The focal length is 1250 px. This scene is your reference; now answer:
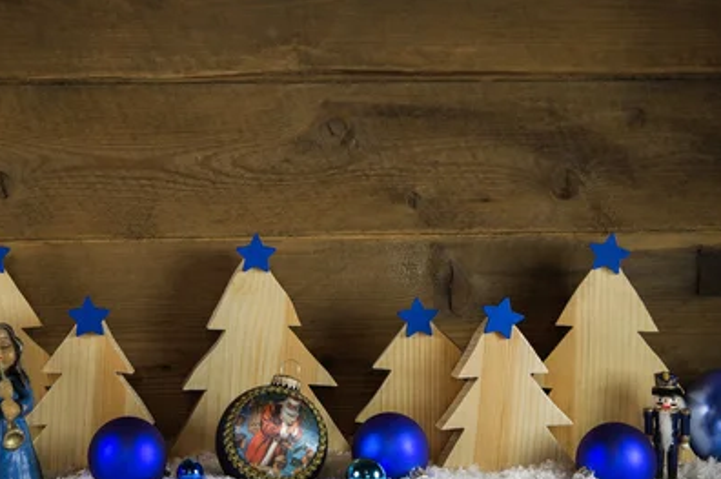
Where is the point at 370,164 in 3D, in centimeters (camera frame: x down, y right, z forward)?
(-9, 1, 149)

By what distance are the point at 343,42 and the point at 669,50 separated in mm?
392

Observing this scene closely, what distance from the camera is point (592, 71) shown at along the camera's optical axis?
151cm

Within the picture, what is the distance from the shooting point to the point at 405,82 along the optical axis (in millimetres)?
1488

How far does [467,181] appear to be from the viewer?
150cm

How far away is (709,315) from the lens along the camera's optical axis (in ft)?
5.07

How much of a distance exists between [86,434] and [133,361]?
13 centimetres

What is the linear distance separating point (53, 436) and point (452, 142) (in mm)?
572

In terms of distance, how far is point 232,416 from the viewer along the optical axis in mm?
1312

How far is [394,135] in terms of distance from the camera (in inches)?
58.6

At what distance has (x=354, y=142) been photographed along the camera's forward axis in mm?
1485

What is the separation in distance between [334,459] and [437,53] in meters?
0.49

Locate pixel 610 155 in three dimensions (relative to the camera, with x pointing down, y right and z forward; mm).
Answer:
(-101, 301, 1515)

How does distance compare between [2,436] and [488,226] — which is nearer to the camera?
[2,436]

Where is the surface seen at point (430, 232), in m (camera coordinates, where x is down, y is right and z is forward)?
(-0.01, 0.08, 1.50)

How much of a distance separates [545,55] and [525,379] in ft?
1.28

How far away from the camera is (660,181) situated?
1.52 meters

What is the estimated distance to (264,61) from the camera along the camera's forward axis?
1.47m

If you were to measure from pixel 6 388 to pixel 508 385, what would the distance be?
542mm
